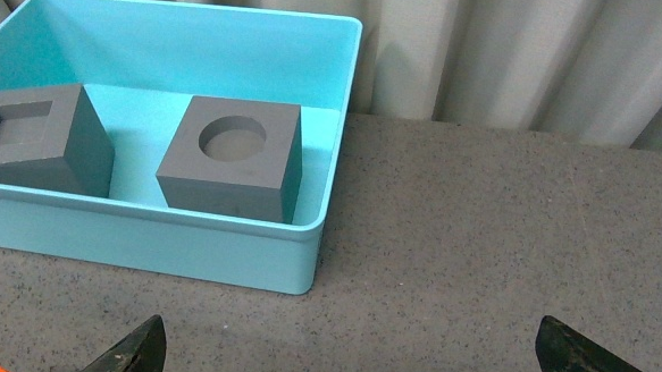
Ignoring the half of the frame that the part of the box @ x=143, y=56 is in, which half remains to look at, left or right?
=> Right.
In the camera image, does the square-recess cube @ x=40, y=136 fail to be on the gripper's right?
=> Yes.
With the gripper at the image centre, which of its sides is more likely to bump the box @ x=143, y=56, left or right?
=> Left.
